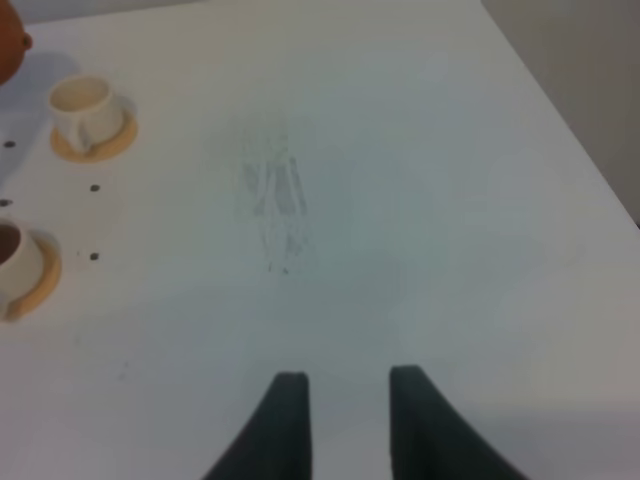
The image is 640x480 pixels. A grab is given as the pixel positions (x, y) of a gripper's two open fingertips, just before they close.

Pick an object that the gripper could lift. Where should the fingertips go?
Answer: [[43, 134], [135, 106]]

